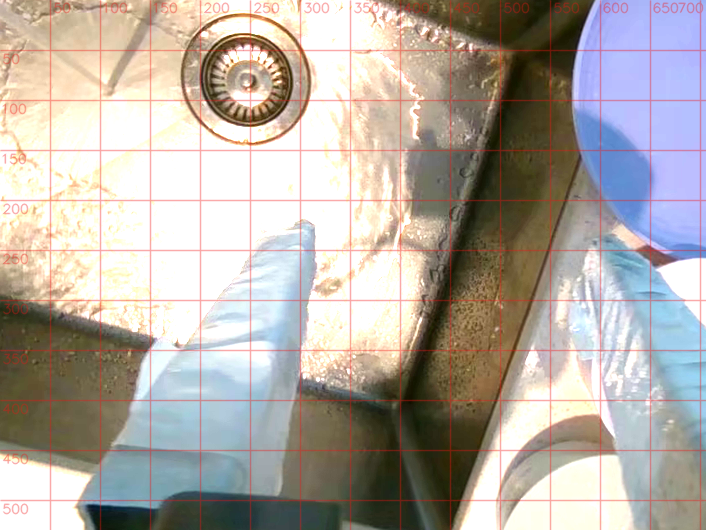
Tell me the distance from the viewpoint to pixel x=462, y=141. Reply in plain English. About 555 mm from the camera.
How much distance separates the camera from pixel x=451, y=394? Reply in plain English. Roughly 451 mm from the viewpoint.
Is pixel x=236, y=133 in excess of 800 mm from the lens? no
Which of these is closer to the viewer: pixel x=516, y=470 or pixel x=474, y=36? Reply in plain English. It looks like pixel x=516, y=470 is nearer.
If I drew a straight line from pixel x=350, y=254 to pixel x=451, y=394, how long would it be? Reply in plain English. roughly 188 mm
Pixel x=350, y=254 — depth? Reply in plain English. It's 567 mm away.
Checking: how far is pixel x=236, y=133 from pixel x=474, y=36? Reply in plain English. About 256 mm, straight-line.
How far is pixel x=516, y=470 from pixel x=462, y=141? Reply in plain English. My estimate is 335 mm.
